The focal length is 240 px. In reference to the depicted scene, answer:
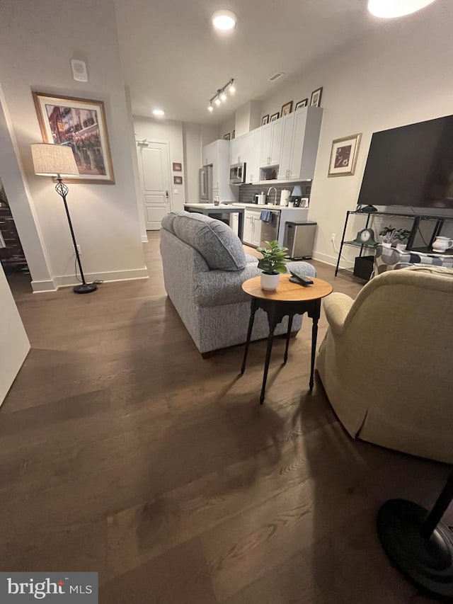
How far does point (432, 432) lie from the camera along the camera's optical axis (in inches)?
38.8

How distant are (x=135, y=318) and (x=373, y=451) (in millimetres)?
1990

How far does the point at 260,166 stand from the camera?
495 centimetres

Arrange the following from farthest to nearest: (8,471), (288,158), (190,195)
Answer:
(190,195) → (288,158) → (8,471)

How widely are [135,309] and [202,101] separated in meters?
5.14

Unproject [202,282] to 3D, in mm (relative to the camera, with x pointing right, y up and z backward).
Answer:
(-152, 123, -1509)

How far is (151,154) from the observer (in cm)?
656

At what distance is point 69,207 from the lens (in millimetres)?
2775

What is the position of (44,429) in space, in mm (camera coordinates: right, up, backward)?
(-909, -636, -1210)

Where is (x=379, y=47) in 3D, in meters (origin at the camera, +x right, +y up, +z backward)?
(1.81, 3.01, -2.87)

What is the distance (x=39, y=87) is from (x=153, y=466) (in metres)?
3.40

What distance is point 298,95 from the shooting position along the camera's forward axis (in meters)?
4.12

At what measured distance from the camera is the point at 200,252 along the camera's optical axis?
155 centimetres

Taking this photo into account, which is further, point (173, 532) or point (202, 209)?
point (202, 209)

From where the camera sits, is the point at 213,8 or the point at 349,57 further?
the point at 349,57

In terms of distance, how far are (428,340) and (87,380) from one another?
1739 mm

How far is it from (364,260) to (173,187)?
19.0 ft

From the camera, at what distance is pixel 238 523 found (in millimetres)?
879

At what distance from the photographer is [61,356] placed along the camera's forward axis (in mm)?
1746

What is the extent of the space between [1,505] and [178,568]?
71 cm

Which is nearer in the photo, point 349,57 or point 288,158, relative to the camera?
point 349,57

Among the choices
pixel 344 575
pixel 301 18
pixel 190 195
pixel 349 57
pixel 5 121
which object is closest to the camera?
pixel 344 575

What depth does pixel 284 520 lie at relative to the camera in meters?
0.89
